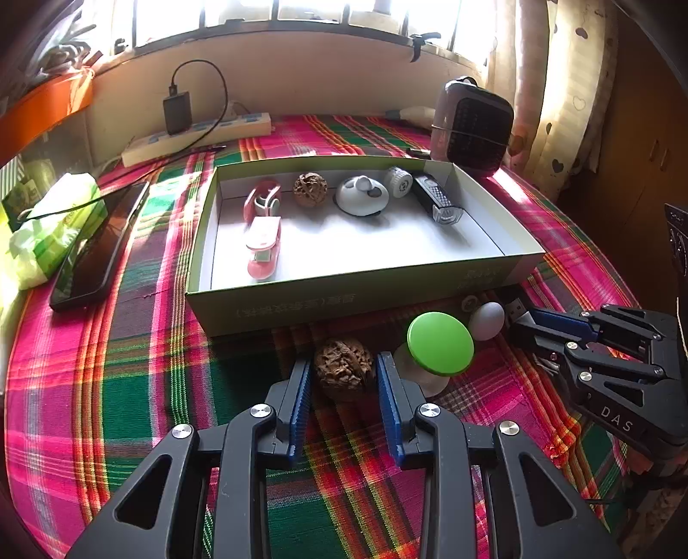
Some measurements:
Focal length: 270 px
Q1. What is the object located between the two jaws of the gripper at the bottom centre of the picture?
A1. It is a brown walnut with a wrinkled shell.

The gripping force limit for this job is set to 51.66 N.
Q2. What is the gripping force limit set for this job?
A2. The gripping force limit is 51.66 N.

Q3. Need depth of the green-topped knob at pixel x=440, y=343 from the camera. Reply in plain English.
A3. It's about 0.110 metres away.

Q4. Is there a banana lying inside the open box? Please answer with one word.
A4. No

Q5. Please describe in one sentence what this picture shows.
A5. The picture shows a black gripper with blue-lined jaws over a table with a colourful plaid cloth, on which there is an open shallow box of small items with other objects around it, while a second gripper is visible at the right.

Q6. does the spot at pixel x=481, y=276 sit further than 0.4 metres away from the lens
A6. No.

